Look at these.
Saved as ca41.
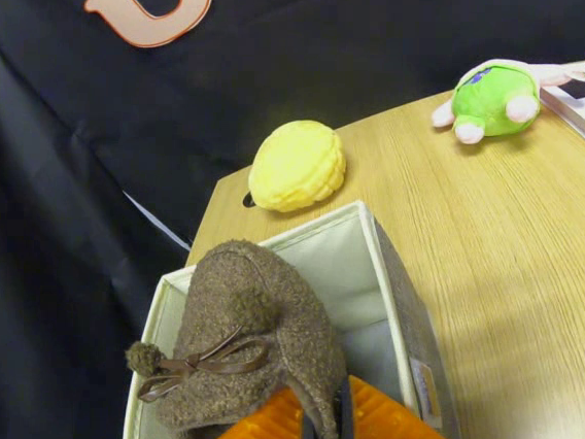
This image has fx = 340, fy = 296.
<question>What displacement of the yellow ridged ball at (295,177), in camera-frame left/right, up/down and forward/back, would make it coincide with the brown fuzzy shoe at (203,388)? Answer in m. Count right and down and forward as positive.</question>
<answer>[0.00, 0.17, -0.34]</answer>
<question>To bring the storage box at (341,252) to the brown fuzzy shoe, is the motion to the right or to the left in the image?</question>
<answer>left</answer>
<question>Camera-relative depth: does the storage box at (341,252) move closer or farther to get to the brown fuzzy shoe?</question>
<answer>closer</answer>
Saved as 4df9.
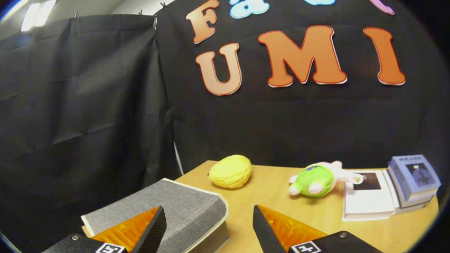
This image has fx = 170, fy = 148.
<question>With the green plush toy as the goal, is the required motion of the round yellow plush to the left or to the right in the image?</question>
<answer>right</answer>
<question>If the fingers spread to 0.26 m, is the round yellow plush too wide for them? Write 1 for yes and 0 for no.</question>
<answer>0</answer>
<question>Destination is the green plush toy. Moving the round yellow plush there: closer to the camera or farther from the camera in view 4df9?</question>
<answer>closer</answer>
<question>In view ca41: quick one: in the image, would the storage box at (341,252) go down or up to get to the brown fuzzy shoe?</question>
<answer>down</answer>
